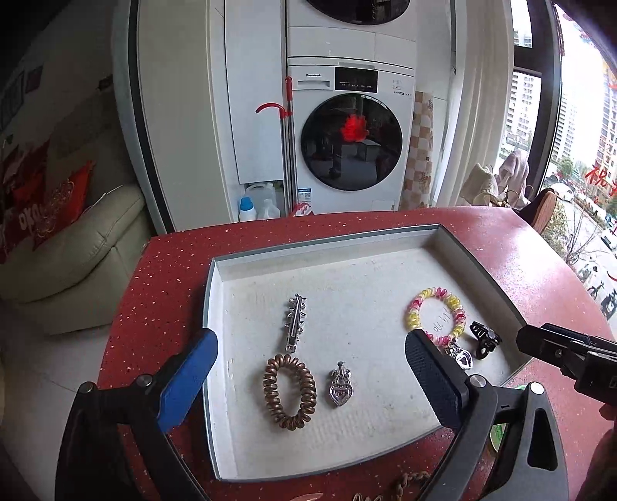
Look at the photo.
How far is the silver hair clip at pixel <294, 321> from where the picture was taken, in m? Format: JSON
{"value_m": 0.208}

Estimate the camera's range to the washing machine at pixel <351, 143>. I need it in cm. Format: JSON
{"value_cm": 98.4}

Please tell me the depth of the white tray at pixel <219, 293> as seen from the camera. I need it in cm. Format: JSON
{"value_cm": 23.7}

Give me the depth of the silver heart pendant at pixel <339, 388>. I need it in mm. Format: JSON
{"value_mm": 162}

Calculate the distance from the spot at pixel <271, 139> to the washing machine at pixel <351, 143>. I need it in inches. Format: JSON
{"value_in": 14.3}

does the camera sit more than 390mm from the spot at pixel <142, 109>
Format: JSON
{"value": true}

